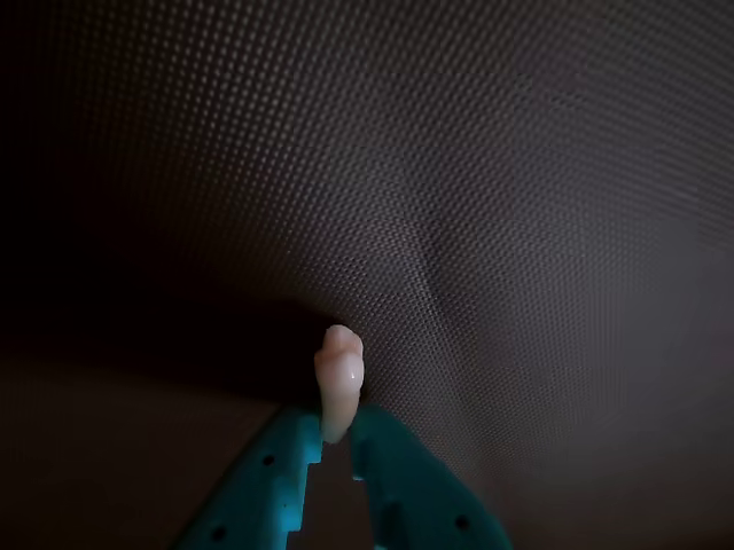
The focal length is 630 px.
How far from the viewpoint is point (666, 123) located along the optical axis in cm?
9.5

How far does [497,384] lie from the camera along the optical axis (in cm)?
13.4

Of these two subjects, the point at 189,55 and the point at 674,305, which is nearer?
the point at 189,55

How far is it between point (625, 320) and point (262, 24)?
0.091 m

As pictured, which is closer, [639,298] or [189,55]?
[189,55]

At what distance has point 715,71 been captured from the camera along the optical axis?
0.088 m

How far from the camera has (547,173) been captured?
0.100 metres

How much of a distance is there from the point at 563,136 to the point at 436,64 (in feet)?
0.079

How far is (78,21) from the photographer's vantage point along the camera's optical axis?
0.072 metres

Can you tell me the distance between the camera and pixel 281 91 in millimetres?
86

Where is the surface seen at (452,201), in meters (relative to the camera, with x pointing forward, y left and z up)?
(0.102, -0.006, 0.011)

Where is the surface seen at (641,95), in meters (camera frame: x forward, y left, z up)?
(0.091, -0.036, 0.028)

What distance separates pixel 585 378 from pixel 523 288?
0.035 metres

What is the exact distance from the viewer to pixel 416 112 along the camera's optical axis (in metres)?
0.091

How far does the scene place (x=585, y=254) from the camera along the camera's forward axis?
11.2cm

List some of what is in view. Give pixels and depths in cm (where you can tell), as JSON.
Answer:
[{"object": "woven grey mat", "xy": [552, 205], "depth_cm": 10.4}, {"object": "biomedical waste", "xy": [340, 384]}]

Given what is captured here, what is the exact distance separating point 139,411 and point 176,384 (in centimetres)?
1.6
